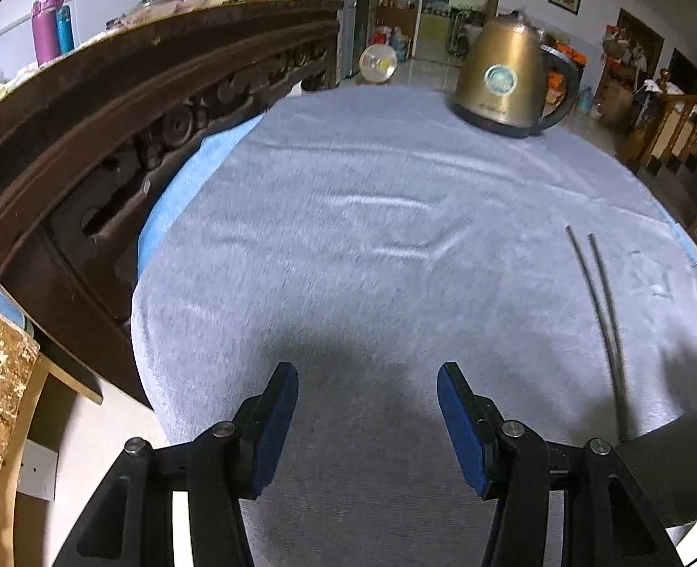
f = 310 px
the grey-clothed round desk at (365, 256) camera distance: 0.252m
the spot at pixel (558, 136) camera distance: 0.485m
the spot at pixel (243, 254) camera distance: 0.249m
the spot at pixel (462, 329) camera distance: 0.212m
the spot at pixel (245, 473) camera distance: 0.064m
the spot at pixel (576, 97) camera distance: 0.358m
